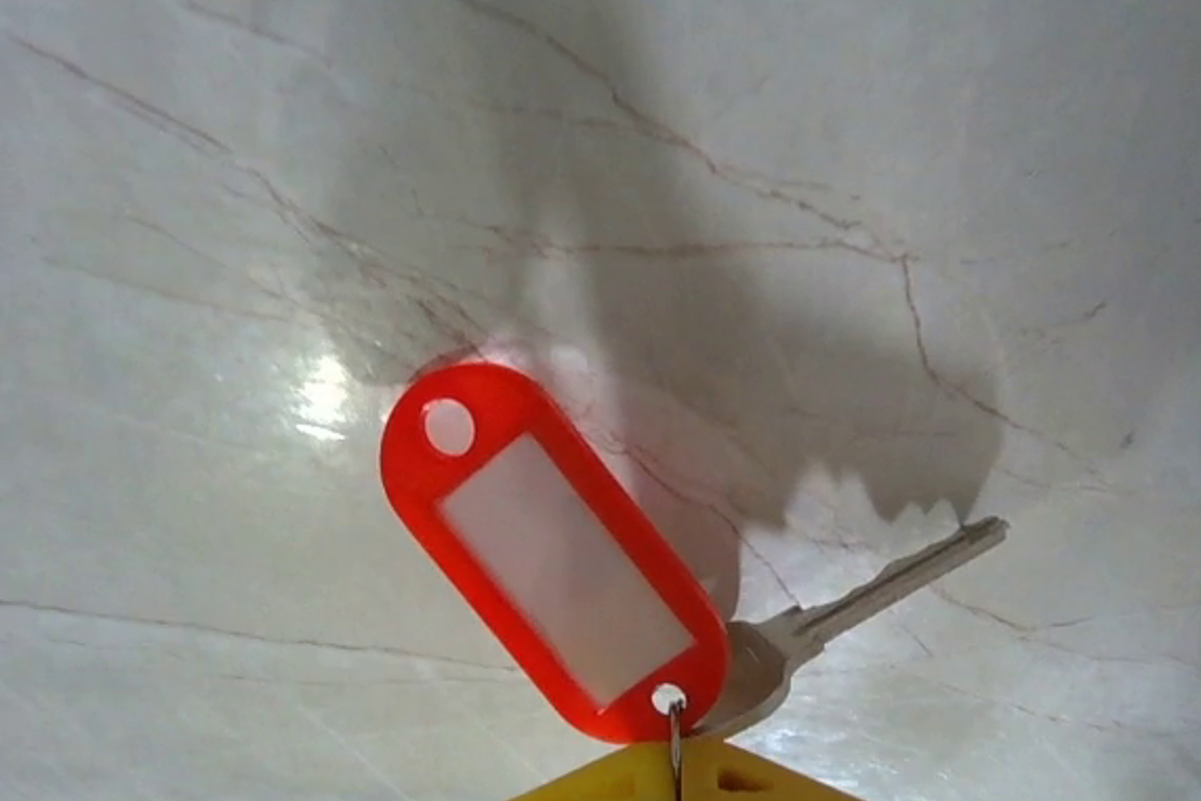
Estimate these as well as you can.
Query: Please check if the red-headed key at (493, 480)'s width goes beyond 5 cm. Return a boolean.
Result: False
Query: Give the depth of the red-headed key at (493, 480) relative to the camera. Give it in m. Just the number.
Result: 0.091
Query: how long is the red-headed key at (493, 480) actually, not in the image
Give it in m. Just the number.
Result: 0.052
